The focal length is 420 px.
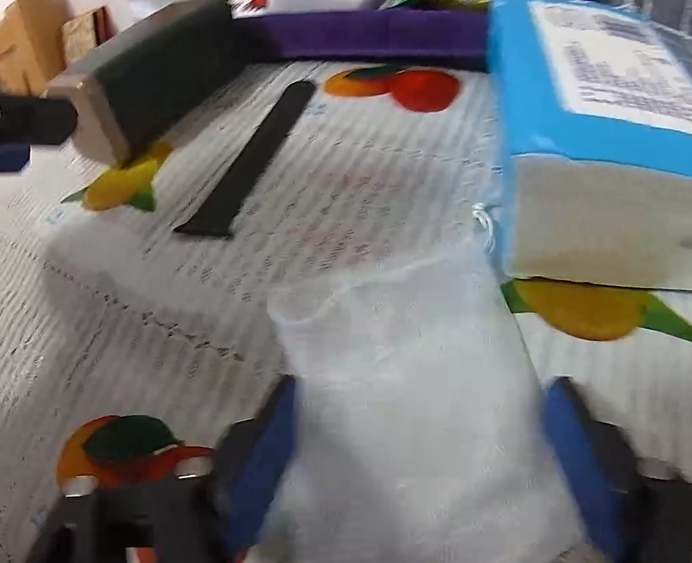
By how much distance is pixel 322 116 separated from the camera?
0.733 ft

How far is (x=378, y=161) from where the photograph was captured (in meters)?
0.191

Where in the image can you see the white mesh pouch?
[410, 460]

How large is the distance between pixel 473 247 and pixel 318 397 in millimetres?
77

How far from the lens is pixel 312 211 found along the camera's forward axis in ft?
0.579

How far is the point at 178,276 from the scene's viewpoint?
0.165 metres

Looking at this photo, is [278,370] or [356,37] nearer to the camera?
[278,370]

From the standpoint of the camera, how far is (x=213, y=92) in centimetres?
26.6

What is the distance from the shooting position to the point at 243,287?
156 millimetres

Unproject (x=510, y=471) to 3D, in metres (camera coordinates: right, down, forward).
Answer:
(0.043, 0.053, 0.102)

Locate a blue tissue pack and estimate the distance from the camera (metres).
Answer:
[616, 151], 0.092 metres

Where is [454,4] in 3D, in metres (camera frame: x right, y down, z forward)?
(0.064, -0.183, 0.229)

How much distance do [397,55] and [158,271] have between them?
0.191m

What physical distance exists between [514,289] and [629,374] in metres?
0.049

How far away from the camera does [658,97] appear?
10.4cm

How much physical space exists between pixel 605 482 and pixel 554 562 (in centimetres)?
4.1

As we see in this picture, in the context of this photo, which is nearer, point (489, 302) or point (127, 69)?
point (489, 302)

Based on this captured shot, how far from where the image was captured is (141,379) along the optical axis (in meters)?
0.140

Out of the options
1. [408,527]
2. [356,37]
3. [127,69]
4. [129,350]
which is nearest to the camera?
[408,527]
